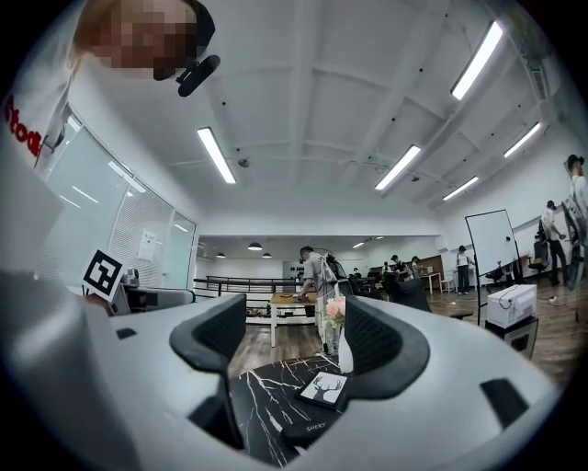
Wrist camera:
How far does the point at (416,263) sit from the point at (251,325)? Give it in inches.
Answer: 220.6 in
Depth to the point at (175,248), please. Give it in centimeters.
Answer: 250.5 cm
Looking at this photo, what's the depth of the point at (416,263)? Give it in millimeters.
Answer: 3922 mm
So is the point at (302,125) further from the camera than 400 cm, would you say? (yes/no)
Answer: No
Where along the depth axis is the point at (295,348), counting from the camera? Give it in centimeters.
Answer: 175.3 cm
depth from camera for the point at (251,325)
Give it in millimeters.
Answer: 2691 mm
